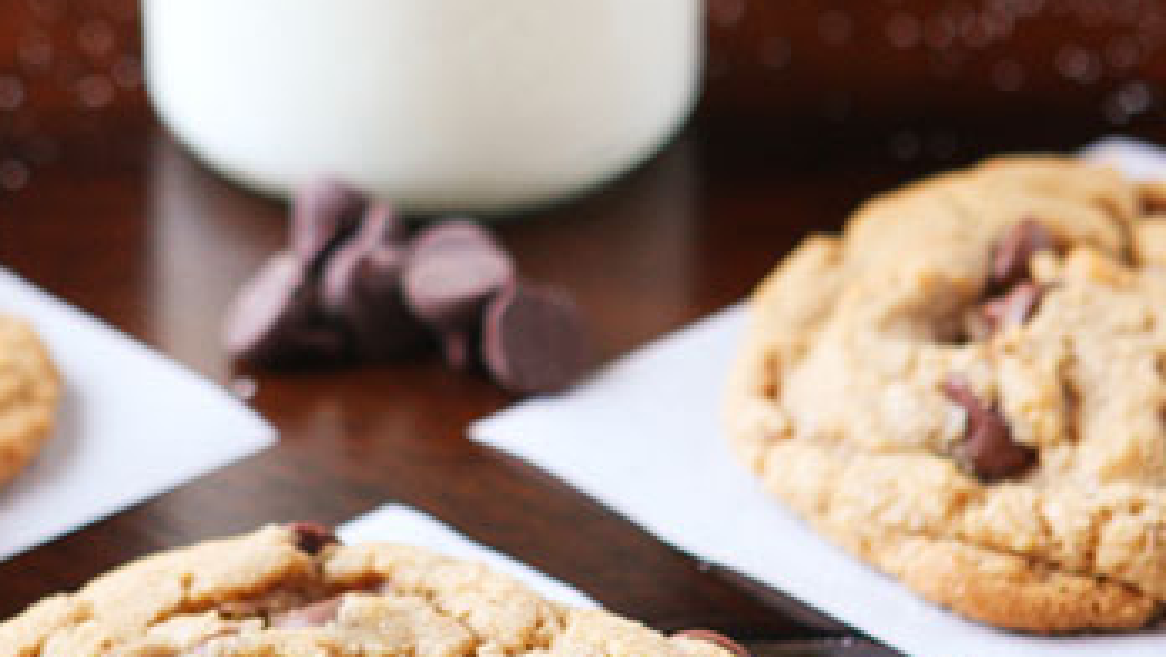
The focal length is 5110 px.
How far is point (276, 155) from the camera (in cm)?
60.2
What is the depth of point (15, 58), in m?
0.640
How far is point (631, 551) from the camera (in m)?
0.542
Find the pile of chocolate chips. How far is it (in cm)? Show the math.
Position in the image: (400, 296)
Edges: (252, 276), (584, 330)
Size in pixels = sqrt((584 - 252)^2 + (330 - 276)^2) = 336 px
Actual size: about 3.8 cm
Depth = focal length * actual size / size in pixels = 5110 * 3.8 / 336 = 57.8 cm
